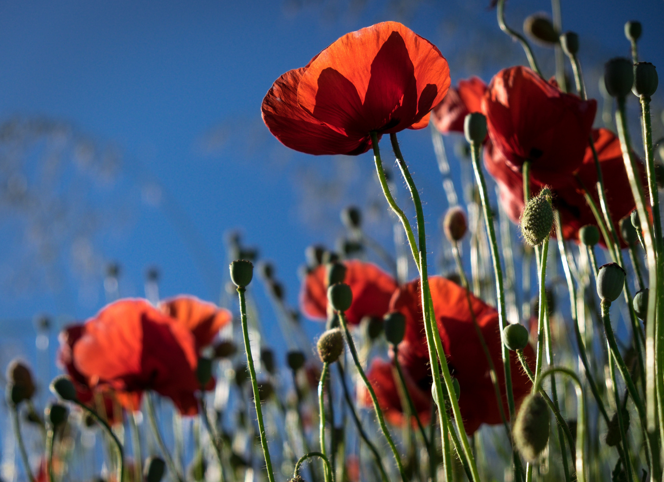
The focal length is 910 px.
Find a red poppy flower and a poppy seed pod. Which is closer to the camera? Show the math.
Red poppy flower: pixel (357, 91), depth ~ 37.7 cm
Poppy seed pod: pixel (532, 427), depth ~ 27.6 cm
Depths: 27.6 < 37.7
Closer to the camera: poppy seed pod
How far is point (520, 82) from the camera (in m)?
0.435
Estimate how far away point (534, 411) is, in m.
0.277
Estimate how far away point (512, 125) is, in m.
0.442
